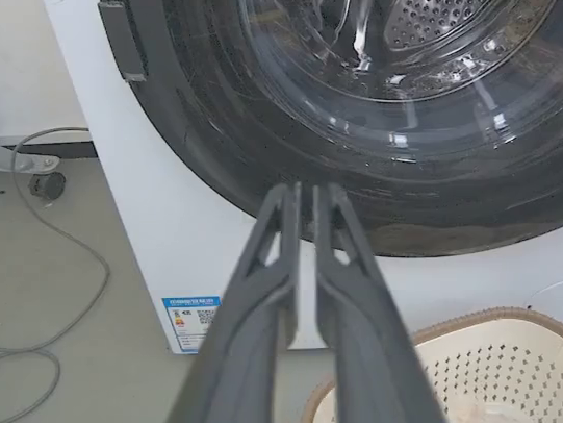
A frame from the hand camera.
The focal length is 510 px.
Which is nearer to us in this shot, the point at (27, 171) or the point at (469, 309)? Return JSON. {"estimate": "point at (469, 309)"}
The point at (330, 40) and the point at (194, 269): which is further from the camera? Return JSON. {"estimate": "point at (194, 269)"}
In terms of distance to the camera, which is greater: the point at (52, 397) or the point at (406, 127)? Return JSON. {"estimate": "point at (52, 397)"}
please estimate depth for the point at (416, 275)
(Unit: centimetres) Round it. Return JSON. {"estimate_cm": 57}
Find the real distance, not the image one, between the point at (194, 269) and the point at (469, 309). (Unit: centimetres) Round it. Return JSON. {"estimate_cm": 32}
